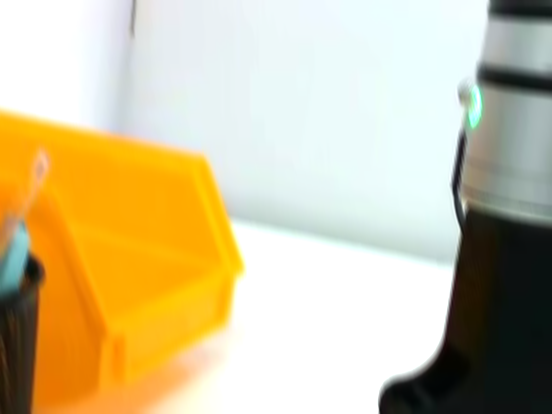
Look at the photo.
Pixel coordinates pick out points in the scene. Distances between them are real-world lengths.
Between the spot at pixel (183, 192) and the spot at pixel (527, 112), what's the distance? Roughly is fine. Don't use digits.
Twenty-eight centimetres.
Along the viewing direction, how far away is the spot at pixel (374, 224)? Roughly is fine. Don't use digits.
Eighty-six centimetres.
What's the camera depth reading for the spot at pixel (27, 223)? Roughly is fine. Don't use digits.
Forty-two centimetres.
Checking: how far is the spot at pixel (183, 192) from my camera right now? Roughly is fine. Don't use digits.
Fifty-three centimetres.
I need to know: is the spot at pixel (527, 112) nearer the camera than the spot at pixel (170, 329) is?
Yes.
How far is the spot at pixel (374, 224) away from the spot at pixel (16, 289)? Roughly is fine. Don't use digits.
Fifty-six centimetres.
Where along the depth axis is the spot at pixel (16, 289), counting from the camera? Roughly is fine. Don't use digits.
Thirty-three centimetres.
